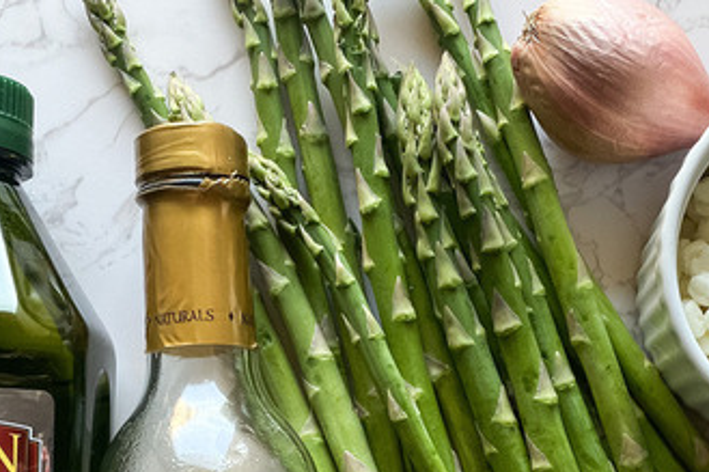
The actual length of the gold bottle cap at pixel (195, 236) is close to 2.2 inches.
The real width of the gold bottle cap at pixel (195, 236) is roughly 1.0 inches.
